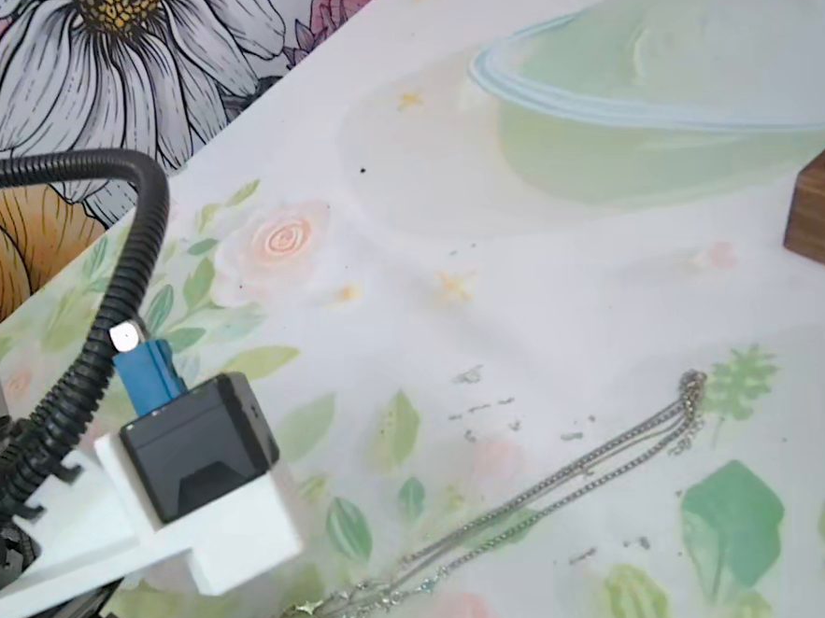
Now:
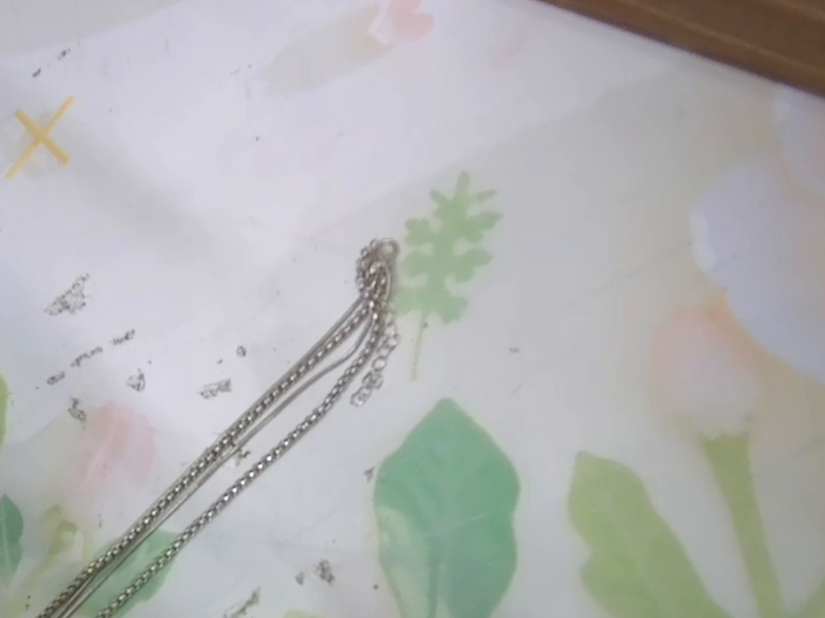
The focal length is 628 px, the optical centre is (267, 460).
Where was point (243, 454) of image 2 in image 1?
[589, 473]
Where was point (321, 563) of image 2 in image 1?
[641, 537]
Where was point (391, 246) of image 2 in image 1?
[702, 375]
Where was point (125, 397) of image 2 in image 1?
[505, 433]
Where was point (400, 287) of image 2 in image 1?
[706, 397]
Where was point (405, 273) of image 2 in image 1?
[710, 391]
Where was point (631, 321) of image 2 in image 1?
out of view
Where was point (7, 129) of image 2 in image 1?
[429, 279]
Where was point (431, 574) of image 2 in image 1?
[719, 552]
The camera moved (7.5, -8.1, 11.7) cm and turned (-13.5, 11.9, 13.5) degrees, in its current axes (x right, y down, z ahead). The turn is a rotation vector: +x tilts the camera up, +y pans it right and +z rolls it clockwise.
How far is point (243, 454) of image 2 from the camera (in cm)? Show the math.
Same point in image 1: (589, 473)
Lens distortion: small
Corrected for the turn = (589, 473) rotated by (13.5, -11.9, -13.5) degrees = (424, 270)
Disparity in y = 270 − 454 = -184 px
Pixels from centre = 270 − 460 = -190 px
Depth = (focal length × move down − pixels from centre × move ahead) ÷ disparity = (628 × (-8.1) − (-190) × 11.7) ÷ (-184) = (-5086.8 − (-2223)) ÷ (-184) = -2863.8 ÷ (-184) = 15.6 cm
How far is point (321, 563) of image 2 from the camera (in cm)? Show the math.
Same point in image 1: (641, 537)
Lens distortion: small
Corrected for the turn = (641, 537) rotated by (13.5, -11.9, -13.5) degrees = (476, 321)
Disparity in y = 321 − 563 = -242 px
Pixels from centre = 321 − 460 = -139 px
Depth = (focal length × move down − pixels from centre × move ahead) ÷ disparity = (628 × (-8.1) − (-139) × 11.7) ÷ (-242) = (-5086.8 − (-1626.3)) ÷ (-242) = -3460.5 ÷ (-242) = 14.3 cm
